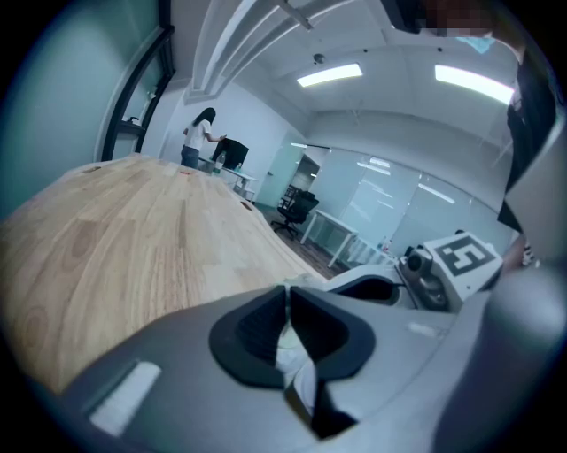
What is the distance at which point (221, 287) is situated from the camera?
0.594 ft

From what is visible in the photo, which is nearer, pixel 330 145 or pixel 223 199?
pixel 223 199

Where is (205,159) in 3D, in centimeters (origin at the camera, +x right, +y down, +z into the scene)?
(-141.6, -110.6, 206.5)

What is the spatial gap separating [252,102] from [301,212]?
284.1 cm

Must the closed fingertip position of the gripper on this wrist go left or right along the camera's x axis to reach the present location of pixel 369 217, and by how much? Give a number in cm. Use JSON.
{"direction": "right", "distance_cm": 174.0}

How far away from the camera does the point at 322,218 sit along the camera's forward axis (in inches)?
121.76

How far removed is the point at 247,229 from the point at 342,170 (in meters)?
3.281

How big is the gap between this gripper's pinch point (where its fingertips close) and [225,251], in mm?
203

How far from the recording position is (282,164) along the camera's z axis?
3.727 meters

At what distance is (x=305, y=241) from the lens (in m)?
2.972

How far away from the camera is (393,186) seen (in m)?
2.208

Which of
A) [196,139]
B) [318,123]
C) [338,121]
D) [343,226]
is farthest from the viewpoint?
[318,123]

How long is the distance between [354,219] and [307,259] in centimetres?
139.3

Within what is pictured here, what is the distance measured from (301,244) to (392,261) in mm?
1660

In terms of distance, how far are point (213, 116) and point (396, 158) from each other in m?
3.483

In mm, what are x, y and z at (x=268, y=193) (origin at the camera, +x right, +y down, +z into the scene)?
(-480, -835, 3905)

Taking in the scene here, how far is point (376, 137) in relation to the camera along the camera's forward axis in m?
2.443

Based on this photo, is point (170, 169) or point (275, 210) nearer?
point (170, 169)

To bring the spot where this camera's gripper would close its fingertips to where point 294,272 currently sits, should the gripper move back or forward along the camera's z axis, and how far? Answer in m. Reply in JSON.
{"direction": "forward", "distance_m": 0.200}

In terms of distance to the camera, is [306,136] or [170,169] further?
[306,136]

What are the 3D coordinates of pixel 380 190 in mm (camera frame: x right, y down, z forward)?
(1978, -635, 2388)

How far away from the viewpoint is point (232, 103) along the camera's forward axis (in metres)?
2.207

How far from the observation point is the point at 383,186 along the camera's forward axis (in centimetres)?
235.8

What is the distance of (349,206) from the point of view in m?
2.806

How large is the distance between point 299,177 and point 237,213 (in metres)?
3.903

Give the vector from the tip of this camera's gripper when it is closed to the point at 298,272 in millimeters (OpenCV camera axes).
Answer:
(24, 74, 203)

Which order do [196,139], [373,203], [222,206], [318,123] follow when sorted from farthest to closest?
[318,123] > [373,203] > [196,139] > [222,206]
